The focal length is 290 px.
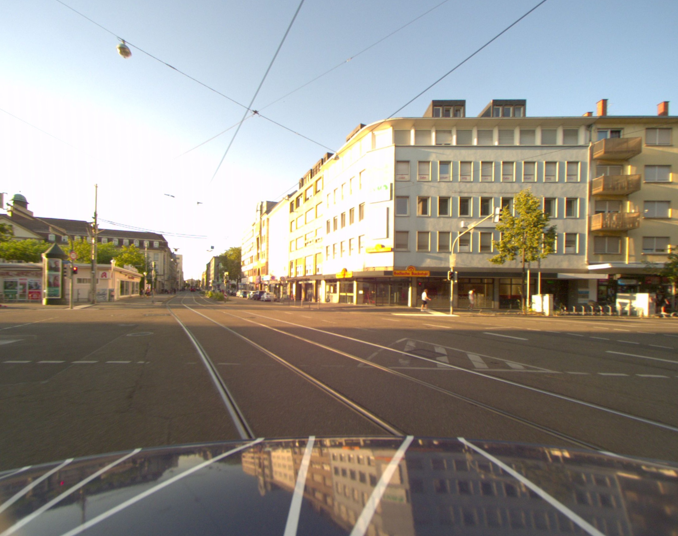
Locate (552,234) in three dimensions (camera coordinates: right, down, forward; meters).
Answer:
(14.64, -2.21, 21.90)

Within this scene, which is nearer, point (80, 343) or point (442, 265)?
point (80, 343)

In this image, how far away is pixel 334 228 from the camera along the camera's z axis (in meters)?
33.3

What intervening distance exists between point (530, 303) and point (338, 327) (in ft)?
59.6

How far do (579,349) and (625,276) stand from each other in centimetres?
2434

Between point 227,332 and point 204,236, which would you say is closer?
point 227,332

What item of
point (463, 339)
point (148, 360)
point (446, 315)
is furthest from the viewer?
point (446, 315)

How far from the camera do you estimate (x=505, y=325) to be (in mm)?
15575

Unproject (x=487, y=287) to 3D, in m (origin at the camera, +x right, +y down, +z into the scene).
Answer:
(14.98, 2.16, 31.27)

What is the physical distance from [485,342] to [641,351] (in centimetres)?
439

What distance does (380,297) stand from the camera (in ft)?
109

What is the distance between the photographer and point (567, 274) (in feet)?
82.7

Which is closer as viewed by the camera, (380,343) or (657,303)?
(380,343)

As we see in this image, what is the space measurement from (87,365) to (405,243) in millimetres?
23796

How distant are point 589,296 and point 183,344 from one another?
105 ft

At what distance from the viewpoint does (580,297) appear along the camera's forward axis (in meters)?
26.9

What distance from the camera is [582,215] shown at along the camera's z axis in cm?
2737

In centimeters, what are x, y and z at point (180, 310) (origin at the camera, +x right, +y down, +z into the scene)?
(-1148, 306, 1969)

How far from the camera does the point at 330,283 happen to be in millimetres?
38094

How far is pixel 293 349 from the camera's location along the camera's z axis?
7751mm

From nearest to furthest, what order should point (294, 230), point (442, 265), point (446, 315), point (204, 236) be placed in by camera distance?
point (446, 315)
point (442, 265)
point (204, 236)
point (294, 230)

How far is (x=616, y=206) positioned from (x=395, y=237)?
62.6ft

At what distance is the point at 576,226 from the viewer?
1074 inches
